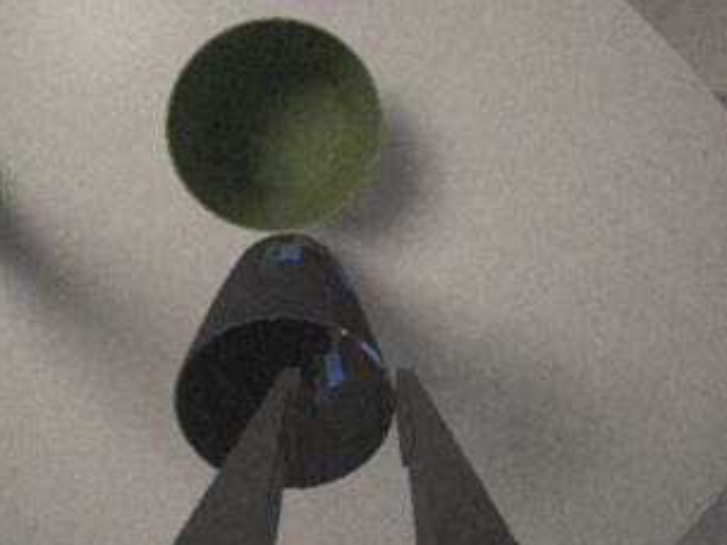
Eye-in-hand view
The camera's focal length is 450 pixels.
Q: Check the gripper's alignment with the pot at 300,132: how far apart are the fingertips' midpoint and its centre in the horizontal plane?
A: 3.6 in
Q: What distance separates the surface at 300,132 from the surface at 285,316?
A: 6.1 in
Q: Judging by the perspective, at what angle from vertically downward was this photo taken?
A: 21°
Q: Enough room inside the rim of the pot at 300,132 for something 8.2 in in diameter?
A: no
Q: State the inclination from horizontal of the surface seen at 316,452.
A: 89°
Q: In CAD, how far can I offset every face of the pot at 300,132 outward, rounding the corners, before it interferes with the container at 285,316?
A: 0.7 in
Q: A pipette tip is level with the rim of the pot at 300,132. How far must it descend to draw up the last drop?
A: 3.3 in
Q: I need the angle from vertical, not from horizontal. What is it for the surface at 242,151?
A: 89°
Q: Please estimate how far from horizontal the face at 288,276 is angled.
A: 88°
